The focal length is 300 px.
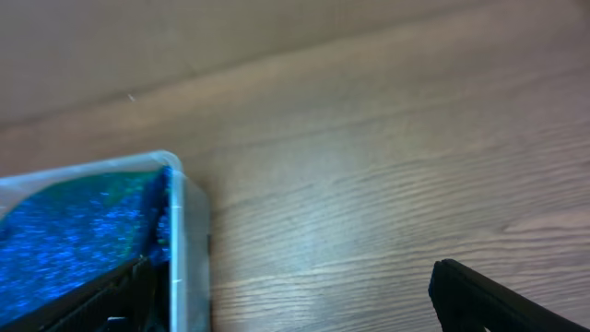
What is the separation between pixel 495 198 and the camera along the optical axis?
42.3cm

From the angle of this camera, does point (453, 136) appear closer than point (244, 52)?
Yes

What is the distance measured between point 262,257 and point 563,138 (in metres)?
0.476

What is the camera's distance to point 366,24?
0.537 meters

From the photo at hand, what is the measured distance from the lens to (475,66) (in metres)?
0.490

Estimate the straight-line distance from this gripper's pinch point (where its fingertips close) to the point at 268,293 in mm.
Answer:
368

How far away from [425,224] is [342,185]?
0.426ft

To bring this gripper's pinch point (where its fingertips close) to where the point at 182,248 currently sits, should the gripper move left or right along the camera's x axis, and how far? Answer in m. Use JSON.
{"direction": "left", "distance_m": 0.122}

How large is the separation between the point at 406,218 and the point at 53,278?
44.0 centimetres

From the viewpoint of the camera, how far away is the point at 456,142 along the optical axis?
45.6cm

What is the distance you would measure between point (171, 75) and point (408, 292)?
1.767 feet

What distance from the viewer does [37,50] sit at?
455 mm

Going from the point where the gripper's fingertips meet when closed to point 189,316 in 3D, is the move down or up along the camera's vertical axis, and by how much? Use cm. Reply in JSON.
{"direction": "down", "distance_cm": 14.2}

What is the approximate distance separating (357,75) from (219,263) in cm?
38.2

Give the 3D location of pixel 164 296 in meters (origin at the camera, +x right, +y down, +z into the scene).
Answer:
(-0.148, 0.153, 0.345)

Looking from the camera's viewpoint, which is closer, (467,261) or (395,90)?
(467,261)

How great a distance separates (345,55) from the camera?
0.532 m

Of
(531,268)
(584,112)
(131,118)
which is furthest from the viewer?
(131,118)

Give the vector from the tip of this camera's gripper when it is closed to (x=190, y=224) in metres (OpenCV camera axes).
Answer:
(-0.134, 0.044, 0.299)

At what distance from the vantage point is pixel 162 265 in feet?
1.136

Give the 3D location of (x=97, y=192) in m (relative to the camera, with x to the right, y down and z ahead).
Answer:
(-0.235, 0.033, 0.358)

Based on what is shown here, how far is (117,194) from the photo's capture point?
0.353 m

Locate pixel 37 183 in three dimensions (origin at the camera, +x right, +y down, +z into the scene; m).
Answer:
(-0.339, 0.026, 0.394)

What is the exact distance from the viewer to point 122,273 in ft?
0.258

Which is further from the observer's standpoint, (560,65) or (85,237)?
(560,65)

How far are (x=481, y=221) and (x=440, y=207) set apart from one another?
57mm

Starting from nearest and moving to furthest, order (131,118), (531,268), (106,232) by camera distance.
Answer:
(106,232)
(531,268)
(131,118)
